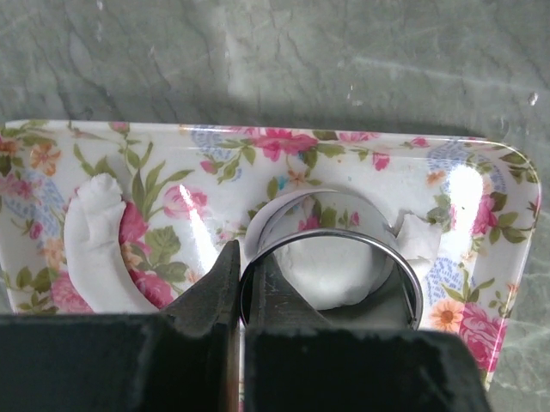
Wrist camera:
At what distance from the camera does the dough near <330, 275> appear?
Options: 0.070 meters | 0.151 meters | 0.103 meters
0.151 meters
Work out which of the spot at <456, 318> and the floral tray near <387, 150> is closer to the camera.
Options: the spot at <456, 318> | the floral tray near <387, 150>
the floral tray near <387, 150>
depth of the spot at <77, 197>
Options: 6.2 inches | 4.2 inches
6.2 inches
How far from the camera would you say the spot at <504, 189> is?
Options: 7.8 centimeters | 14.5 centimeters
14.5 centimeters
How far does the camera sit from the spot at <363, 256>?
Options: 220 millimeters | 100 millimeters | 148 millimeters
148 millimeters
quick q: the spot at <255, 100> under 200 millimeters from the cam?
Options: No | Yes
Yes
